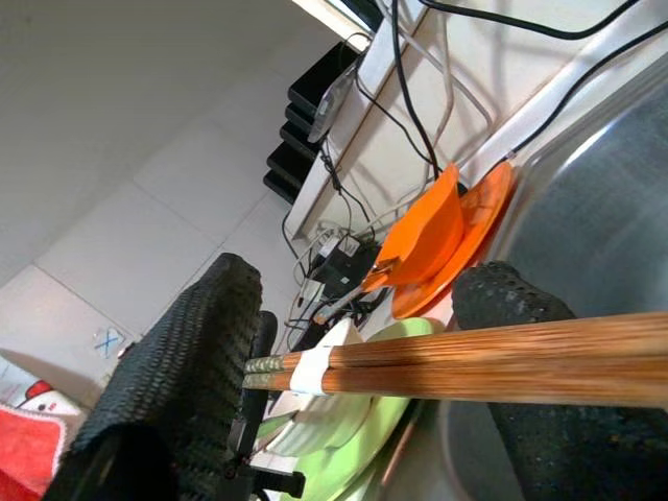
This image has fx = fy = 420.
<question>What is the direct line distance between the spot at pixel x=488, y=136 and the chopsticks at x=470, y=359?</question>
<answer>553 mm.</answer>
<question>What is the direct line distance between the spot at pixel x=448, y=301 and the spot at pixel x=661, y=415?</question>
<answer>367 mm.</answer>
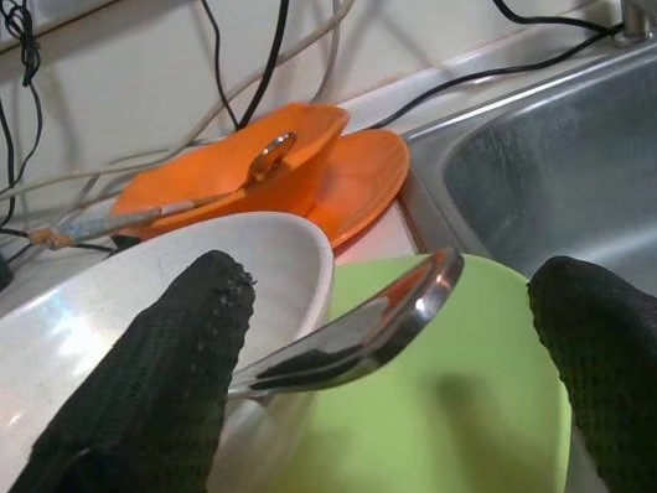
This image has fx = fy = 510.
<question>What is the direct line distance between the spot at pixel x=425, y=157 and the spot at pixel x=378, y=89?</question>
<answer>151 mm.</answer>
<question>What is the direct line distance between the spot at pixel x=518, y=252 and the spot at pixel x=327, y=383?</question>
<answer>401 mm.</answer>
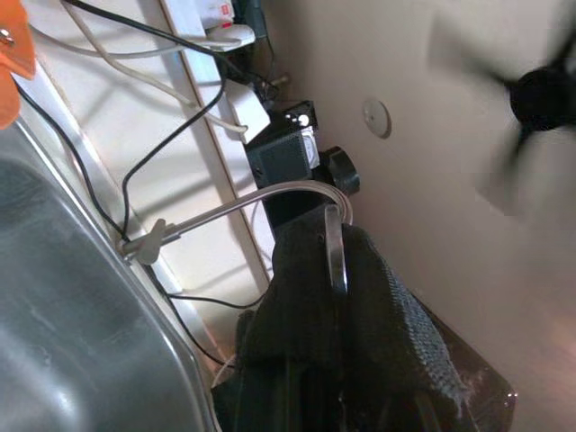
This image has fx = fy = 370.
<question>What is the direct line distance between the metal handle at x=336, y=247 and the spot at pixel x=243, y=37?</question>
<answer>492 mm.</answer>
<question>What is the direct line distance between the spot at pixel x=119, y=154 and the spot at pixel x=270, y=173?</question>
<answer>289 mm.</answer>
